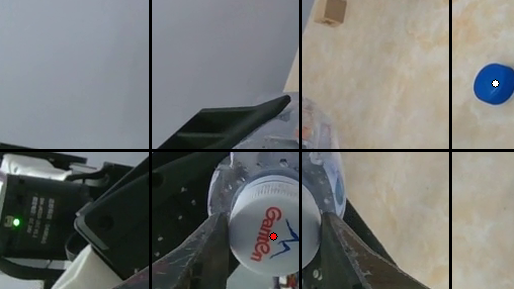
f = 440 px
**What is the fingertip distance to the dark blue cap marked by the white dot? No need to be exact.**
It measures 248 mm.

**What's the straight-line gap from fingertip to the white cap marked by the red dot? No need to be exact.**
I estimate 6 mm.

